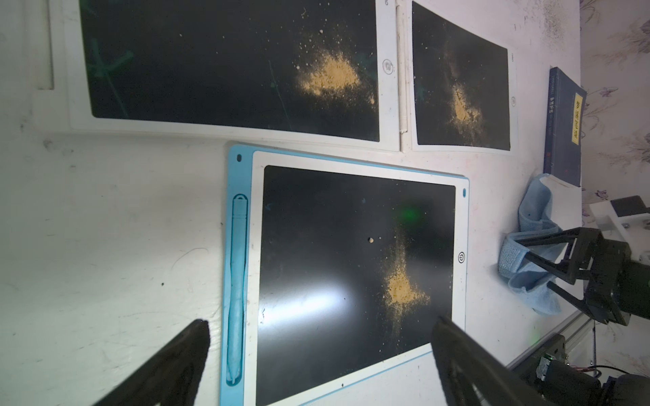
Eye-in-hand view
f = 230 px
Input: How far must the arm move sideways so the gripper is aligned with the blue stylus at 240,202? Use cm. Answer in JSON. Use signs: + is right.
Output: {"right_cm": -5.8}
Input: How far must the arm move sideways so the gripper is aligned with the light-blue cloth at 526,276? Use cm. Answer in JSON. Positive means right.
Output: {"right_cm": 29.7}
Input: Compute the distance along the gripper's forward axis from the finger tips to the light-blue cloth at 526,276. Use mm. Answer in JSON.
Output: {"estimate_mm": 183}
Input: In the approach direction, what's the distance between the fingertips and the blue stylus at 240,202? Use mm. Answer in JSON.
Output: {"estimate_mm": 83}
